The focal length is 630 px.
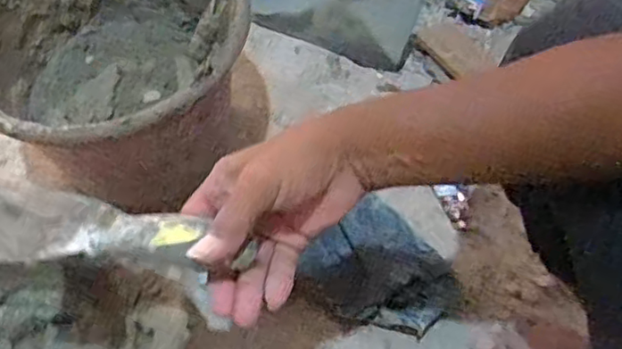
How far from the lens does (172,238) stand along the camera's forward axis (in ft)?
1.255

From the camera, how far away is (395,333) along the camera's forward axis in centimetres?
68.4

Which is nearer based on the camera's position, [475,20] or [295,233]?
[295,233]

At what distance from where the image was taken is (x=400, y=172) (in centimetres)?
40.1

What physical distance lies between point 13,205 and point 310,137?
0.203m

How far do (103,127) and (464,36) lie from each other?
567mm

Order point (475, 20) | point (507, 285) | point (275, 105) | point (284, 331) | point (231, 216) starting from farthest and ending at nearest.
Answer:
point (475, 20)
point (275, 105)
point (507, 285)
point (284, 331)
point (231, 216)

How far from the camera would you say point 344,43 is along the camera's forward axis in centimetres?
85.3

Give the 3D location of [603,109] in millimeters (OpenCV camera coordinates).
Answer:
(166, -37, 372)

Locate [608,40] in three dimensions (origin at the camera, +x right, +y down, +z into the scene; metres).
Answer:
(0.172, -0.078, 0.381)

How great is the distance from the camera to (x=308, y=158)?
0.387 m

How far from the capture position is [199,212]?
407 mm

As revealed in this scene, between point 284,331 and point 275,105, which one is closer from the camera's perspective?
point 284,331

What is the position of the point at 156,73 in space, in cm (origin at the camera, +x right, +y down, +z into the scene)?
(-17.1, -11.1, 68.4)

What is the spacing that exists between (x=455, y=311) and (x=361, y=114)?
0.366m

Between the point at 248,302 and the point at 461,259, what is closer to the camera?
the point at 248,302

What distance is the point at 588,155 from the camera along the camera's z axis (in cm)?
39.0

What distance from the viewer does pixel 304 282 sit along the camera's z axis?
650 mm

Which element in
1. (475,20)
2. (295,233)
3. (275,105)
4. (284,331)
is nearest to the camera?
(295,233)

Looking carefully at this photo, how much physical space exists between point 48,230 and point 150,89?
12.01 inches

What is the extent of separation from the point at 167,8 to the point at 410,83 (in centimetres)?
33.6

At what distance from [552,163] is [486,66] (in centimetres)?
51.0

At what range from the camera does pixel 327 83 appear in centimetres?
84.2
